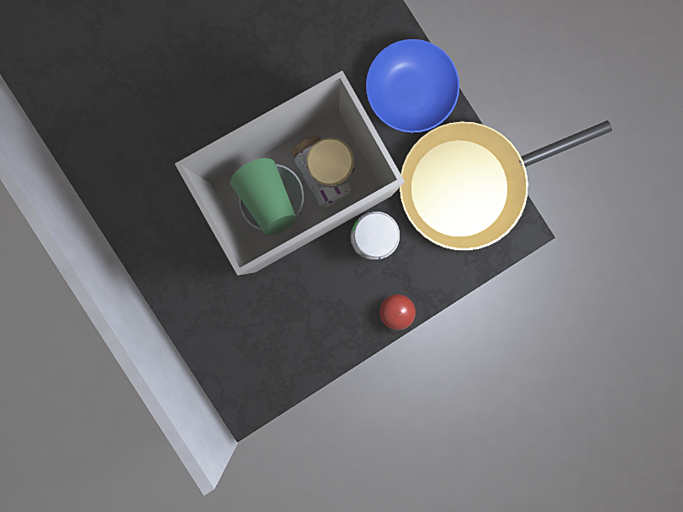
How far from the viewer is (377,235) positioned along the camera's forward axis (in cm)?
106.0

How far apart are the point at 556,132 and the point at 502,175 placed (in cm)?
96.2

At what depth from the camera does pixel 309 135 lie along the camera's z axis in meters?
1.158

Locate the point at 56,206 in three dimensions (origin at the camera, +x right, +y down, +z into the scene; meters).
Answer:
(-0.503, -0.088, 1.062)

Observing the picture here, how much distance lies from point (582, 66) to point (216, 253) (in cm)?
148.1

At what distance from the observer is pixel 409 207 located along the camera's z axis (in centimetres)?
113.4

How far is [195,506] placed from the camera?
197.4 centimetres

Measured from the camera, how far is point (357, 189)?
1.159 meters

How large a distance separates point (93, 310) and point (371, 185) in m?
0.544

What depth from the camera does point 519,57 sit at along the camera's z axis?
78.61 inches

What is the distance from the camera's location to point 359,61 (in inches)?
45.79

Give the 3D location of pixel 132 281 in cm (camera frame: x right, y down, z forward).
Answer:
(-41.7, 5.0, 120.0)

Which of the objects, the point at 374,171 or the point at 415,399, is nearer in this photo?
the point at 374,171

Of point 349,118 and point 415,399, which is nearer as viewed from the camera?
point 349,118

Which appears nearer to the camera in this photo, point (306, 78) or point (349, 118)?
point (349, 118)

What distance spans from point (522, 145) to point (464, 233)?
966mm

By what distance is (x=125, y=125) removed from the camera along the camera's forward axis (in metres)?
1.156
